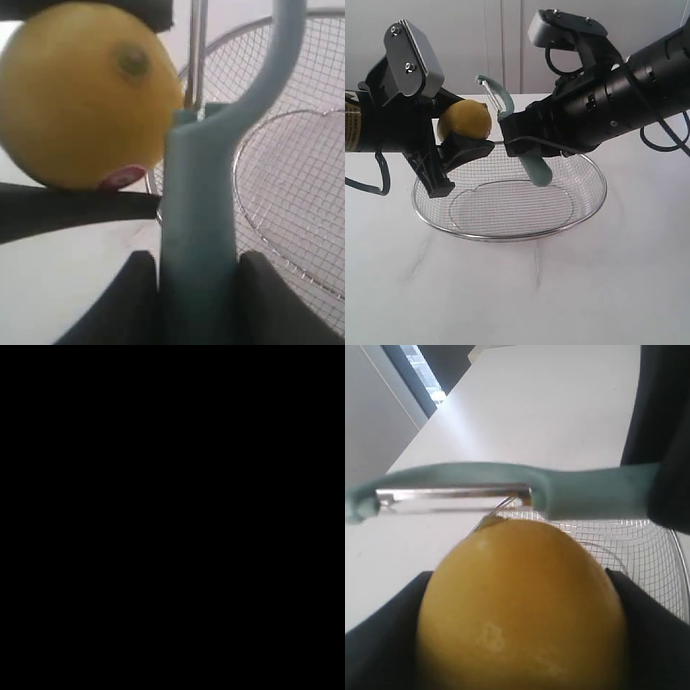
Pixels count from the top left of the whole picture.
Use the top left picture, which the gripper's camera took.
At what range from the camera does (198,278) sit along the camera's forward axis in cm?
10.0

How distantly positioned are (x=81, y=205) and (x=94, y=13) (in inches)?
2.18

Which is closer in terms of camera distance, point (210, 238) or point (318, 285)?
point (210, 238)

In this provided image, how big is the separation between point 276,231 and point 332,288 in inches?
2.16

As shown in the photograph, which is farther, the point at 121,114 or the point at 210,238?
the point at 121,114

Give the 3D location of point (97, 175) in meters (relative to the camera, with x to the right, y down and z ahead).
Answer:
(-0.021, 0.001, 0.133)

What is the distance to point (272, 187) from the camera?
1.160 ft

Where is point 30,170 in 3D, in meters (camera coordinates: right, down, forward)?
(-0.040, -0.001, 0.135)

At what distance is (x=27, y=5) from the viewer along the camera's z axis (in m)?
0.149

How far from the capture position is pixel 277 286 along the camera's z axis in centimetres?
9.6

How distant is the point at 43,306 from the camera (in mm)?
399

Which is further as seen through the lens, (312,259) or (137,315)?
(312,259)

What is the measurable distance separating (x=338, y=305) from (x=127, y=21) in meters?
0.248

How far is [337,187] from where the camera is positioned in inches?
13.16

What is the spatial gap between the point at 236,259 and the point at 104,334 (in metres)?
0.037

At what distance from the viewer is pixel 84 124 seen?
0.124 metres

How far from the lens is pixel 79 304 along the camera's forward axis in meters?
0.385
